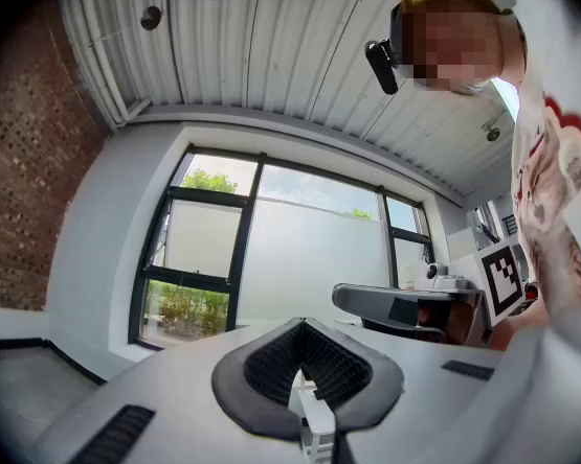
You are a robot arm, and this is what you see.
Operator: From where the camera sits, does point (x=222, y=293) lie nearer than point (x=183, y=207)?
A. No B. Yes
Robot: B
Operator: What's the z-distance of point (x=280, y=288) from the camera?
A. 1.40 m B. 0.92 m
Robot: A
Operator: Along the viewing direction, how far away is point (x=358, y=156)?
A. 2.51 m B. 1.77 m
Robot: B
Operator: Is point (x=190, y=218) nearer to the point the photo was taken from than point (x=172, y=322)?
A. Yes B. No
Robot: B
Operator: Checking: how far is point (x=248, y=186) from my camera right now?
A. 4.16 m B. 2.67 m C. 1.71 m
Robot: C
